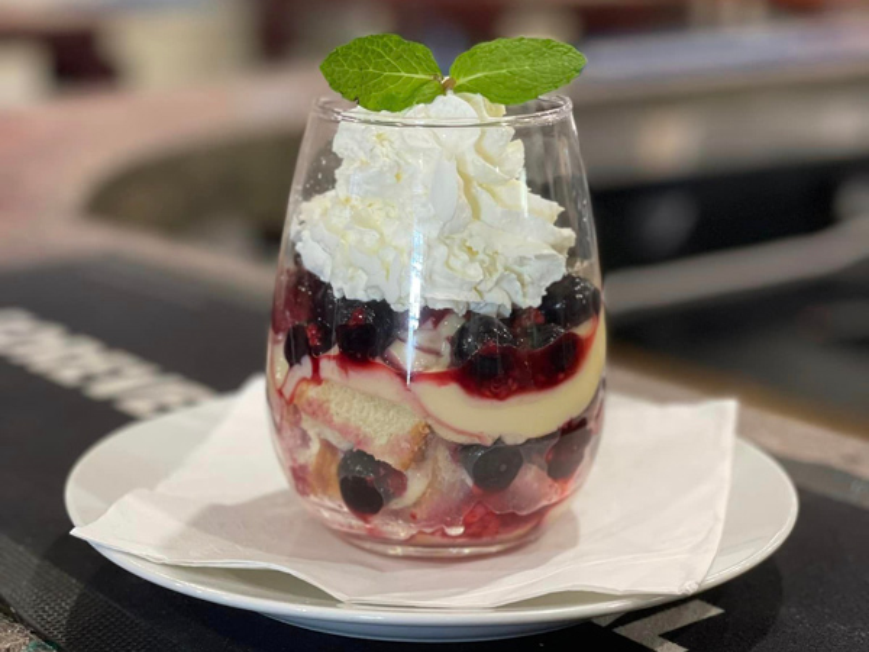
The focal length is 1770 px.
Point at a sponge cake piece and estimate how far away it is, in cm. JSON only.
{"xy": [365, 420], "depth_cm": 43.5}
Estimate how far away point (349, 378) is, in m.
0.436
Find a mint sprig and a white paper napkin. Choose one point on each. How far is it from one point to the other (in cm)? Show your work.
Mint sprig: pixel (471, 71), depth ≈ 44.5 cm
White paper napkin: pixel (582, 546), depth ≈ 45.4 cm
Offset across the image ≈ 12.4 cm
Depth offset = 45.4 − 44.5 = 0.9 cm
Straight-line distance = √(offset across the image² + depth offset²) = √(12.4² + 0.9²) = 12.4 cm
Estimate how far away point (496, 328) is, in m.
0.429
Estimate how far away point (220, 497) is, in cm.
47.8
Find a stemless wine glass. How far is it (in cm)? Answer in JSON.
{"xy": [436, 325], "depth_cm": 43.0}
